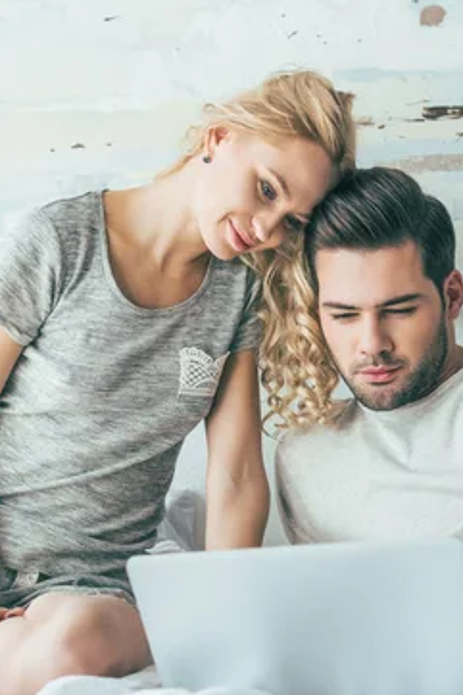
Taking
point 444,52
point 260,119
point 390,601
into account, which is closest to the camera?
point 390,601

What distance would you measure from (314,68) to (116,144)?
0.33 metres

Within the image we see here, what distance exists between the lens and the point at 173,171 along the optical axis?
172cm

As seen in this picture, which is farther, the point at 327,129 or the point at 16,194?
the point at 16,194

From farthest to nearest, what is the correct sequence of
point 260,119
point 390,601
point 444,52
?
point 444,52, point 260,119, point 390,601

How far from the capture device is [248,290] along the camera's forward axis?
68.3 inches

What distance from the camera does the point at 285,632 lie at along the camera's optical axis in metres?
1.18

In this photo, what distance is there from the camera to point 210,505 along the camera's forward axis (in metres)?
1.72

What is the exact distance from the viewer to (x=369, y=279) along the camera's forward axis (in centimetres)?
160

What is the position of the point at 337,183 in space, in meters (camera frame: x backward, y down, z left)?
(-1.64, -0.21, -0.14)

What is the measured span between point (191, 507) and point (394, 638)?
78 cm

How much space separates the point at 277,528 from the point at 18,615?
586 millimetres

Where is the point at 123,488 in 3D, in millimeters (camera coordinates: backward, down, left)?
(-1688, 185, 141)

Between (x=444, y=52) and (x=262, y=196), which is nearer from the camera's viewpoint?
(x=262, y=196)

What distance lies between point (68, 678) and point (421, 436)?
573 millimetres

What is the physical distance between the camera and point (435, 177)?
1942 mm

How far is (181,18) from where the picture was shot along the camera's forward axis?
1958 millimetres

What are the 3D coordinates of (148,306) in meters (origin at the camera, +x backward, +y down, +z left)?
(-1.68, -0.05, 0.11)

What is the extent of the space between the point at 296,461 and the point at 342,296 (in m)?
0.24

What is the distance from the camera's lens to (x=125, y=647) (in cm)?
142

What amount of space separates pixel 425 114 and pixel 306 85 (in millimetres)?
372

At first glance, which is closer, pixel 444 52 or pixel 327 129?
pixel 327 129

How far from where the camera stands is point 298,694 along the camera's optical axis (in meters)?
1.21
